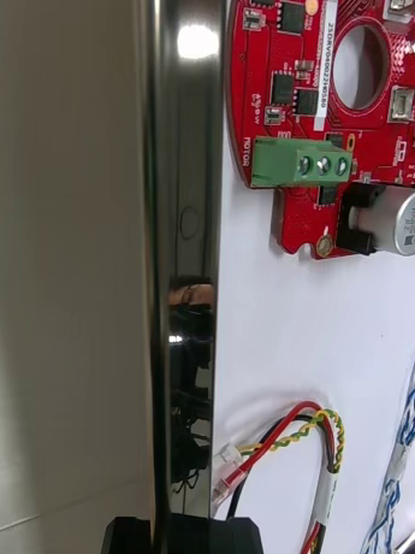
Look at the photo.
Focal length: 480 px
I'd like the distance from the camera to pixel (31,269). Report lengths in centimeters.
11.4
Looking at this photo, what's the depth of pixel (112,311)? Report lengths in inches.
5.2
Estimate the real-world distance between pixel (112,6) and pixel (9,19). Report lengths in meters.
0.024
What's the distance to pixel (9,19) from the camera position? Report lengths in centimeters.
9.7
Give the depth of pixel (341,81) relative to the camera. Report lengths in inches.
6.1
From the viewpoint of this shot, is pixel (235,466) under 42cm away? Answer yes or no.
yes
